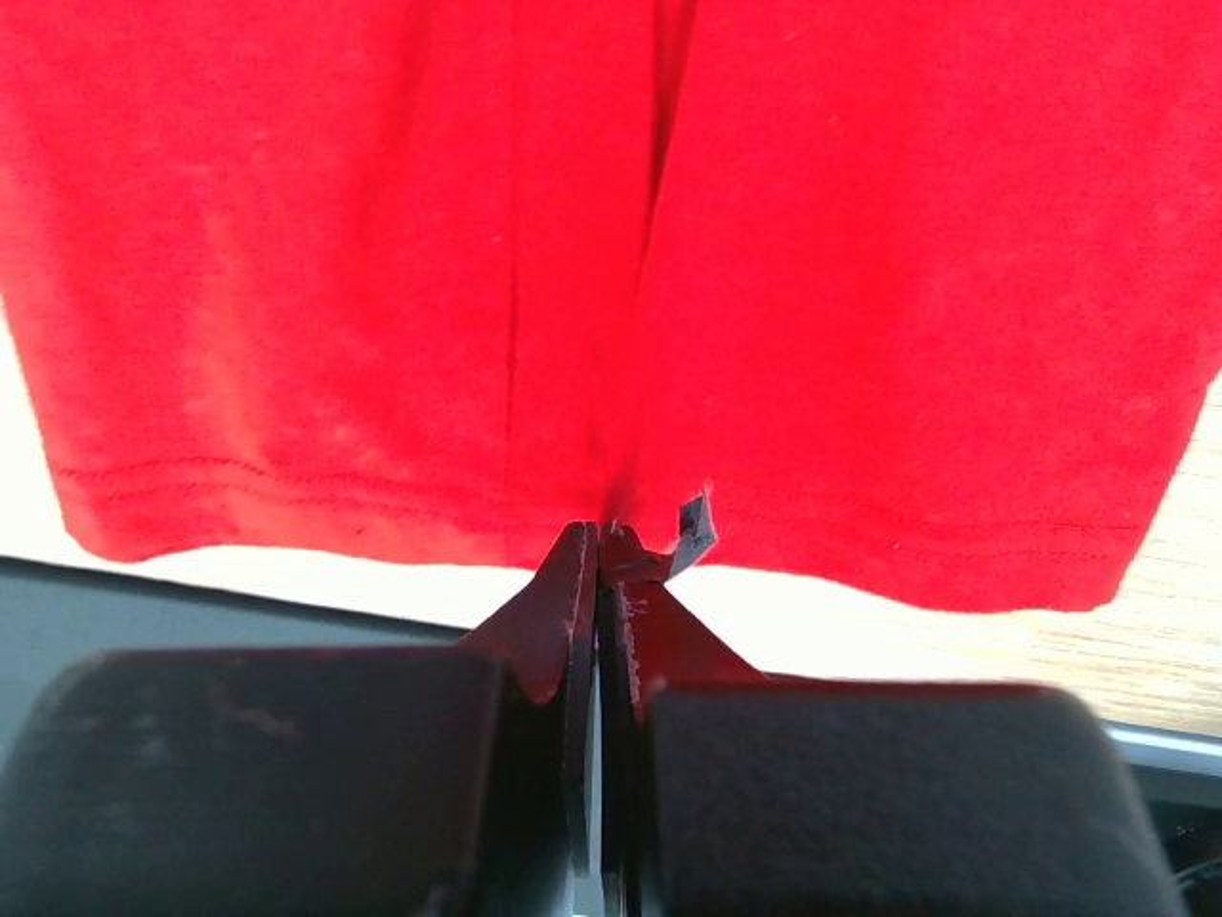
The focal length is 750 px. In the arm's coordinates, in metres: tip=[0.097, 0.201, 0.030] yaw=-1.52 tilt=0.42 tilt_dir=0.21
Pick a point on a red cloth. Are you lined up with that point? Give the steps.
Red cloth: at (375, 277)
Where the gripper would land: (605, 513)
Error right in the image ~ -0.044 m
Error up in the image ~ 0.049 m
Image right, in the arm's axes = (cos(yaw), sin(yaw)) = (cos(-1.52), sin(-1.52)) = (0.051, -0.999)
Image up, in the arm's axes = (-sin(yaw), cos(yaw)) = (0.999, 0.051)
Move = error right * image right + error up * image up = -0.044 * (0.051, -0.999) + 0.049 * (0.999, 0.051) = (0.047, 0.046) m
Target = tip + move = (0.097, 0.201) + (0.047, 0.046) = (0.144, 0.247) m
Length of the move = sqrt(0.047**2 + 0.046**2) = 0.066 m
Lined up (within 0.02 m)? 0.066 >= 0.02, so no
